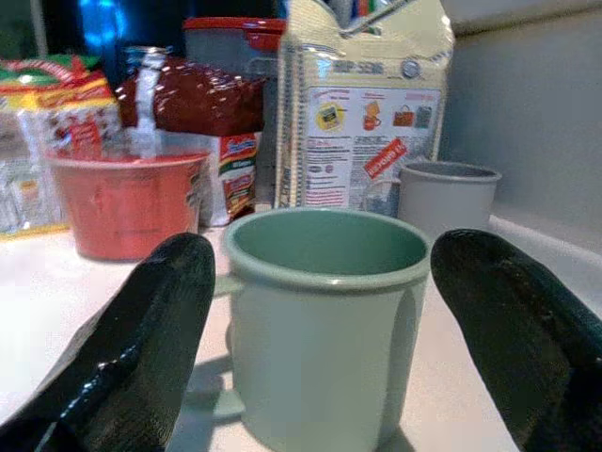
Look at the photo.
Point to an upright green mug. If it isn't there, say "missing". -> (324,320)
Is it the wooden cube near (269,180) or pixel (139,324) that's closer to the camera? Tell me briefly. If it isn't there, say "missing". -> missing
